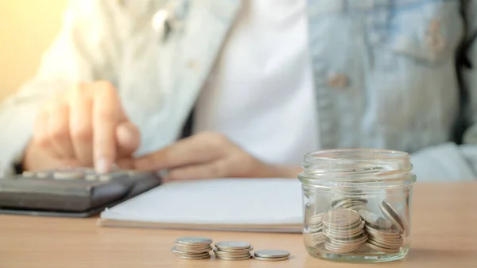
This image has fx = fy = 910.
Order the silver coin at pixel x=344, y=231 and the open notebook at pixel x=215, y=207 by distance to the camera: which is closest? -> The silver coin.
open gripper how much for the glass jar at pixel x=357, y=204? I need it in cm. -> 7.1 cm.
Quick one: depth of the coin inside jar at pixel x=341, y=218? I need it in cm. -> 55.1 cm.
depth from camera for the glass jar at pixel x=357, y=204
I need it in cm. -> 56.2 cm.
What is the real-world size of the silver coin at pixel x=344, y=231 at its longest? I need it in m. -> 0.024 m.
